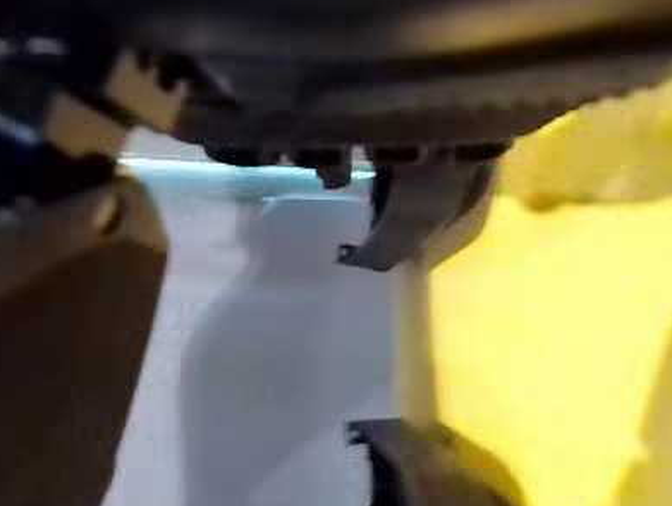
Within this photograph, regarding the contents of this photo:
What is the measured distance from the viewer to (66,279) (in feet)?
0.191

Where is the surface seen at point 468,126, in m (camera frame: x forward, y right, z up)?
(0.070, 0.017, 0.016)

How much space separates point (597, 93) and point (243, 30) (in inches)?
1.65

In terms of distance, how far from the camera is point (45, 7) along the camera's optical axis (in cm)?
4.7

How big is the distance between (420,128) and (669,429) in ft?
0.352

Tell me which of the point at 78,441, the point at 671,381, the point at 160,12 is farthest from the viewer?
the point at 671,381

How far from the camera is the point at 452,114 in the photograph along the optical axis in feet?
0.214

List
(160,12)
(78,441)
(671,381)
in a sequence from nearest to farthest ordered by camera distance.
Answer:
(160,12), (78,441), (671,381)

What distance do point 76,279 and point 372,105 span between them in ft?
0.133

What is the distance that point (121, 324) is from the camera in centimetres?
7.1

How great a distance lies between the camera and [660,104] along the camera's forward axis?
0.135m

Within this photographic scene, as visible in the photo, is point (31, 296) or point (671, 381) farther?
point (671, 381)

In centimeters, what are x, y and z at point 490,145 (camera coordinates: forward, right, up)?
(8.5, 2.4, 1.7)

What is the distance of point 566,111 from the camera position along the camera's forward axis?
6.7 cm

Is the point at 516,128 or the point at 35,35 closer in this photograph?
the point at 35,35

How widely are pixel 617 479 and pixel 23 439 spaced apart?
14.5cm

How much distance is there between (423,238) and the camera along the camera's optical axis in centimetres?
13.9

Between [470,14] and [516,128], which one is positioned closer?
[470,14]

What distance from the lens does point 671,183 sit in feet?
0.432

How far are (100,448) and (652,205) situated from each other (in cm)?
13.6

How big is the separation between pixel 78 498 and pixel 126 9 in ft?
0.230

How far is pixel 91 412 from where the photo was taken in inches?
2.81

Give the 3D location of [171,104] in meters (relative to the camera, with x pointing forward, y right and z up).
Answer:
(0.059, -0.019, 0.017)
